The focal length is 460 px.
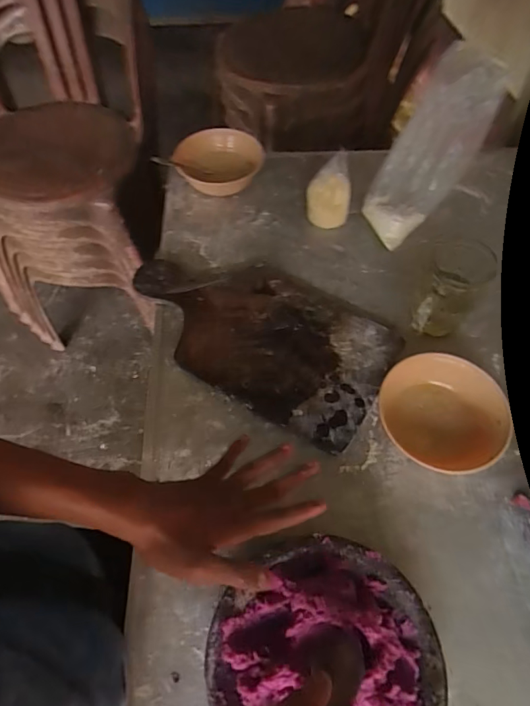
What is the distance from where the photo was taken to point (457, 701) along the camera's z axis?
0.42 m

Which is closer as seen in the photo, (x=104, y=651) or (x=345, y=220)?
(x=104, y=651)

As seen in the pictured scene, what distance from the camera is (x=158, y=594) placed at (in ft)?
1.54

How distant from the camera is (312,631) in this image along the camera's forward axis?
1.390ft

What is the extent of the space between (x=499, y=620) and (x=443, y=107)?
0.63m

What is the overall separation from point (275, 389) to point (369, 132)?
0.81 m

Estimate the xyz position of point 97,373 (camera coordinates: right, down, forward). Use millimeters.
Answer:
(-531, 66, 1447)

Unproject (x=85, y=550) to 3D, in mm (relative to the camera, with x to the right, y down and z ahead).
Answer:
(-188, 207, 477)

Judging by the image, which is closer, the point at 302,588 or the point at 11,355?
the point at 302,588

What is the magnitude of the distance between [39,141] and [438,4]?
2.898ft

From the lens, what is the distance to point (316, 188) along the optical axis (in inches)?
26.68

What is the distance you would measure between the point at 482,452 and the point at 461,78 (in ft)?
1.59

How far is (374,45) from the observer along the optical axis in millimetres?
970

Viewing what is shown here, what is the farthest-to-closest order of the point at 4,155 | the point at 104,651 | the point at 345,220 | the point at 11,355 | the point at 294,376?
the point at 11,355
the point at 4,155
the point at 345,220
the point at 294,376
the point at 104,651

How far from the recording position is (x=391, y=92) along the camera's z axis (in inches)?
41.90

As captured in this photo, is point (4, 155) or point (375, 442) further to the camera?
point (4, 155)

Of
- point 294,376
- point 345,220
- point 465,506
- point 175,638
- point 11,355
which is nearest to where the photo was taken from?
point 175,638

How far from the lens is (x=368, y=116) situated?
40.96 inches

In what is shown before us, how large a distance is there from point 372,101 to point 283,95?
20.7cm

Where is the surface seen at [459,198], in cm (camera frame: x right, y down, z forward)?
(32.6, -26.0, 76.5)

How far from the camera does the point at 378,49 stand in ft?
3.19

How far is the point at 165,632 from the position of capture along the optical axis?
454 mm

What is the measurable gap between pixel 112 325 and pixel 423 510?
1.28 m
